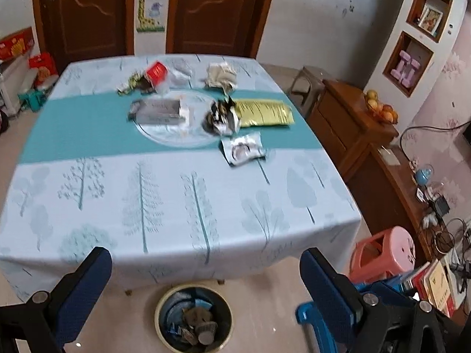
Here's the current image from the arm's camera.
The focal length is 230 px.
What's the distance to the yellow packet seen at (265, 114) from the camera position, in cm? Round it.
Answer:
The camera is 47 cm from the yellow packet seen at (265, 114).
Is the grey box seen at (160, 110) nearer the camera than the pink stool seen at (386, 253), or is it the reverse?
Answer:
The nearer one is the grey box.
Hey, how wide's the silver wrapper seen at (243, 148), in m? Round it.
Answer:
0.05 m
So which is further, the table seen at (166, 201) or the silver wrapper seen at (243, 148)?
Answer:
The more distant is the silver wrapper.
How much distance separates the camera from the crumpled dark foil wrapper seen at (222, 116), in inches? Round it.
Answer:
The camera is 16 in from the crumpled dark foil wrapper seen at (222, 116).
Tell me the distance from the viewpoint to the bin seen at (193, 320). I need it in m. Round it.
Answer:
It's about 0.74 m away.
